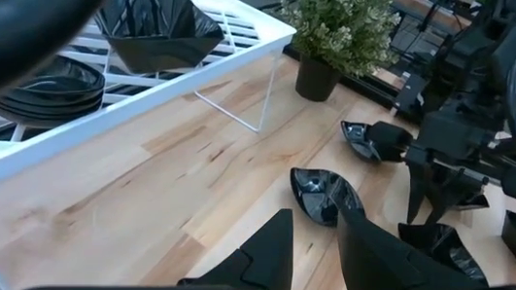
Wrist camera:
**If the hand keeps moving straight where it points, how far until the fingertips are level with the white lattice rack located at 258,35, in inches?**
11.1 inches.

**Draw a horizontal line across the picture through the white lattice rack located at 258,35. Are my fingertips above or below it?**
Below.

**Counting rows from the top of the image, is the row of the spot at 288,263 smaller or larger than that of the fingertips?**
Larger.

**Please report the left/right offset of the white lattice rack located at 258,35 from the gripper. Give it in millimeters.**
Left: 45 millimeters.

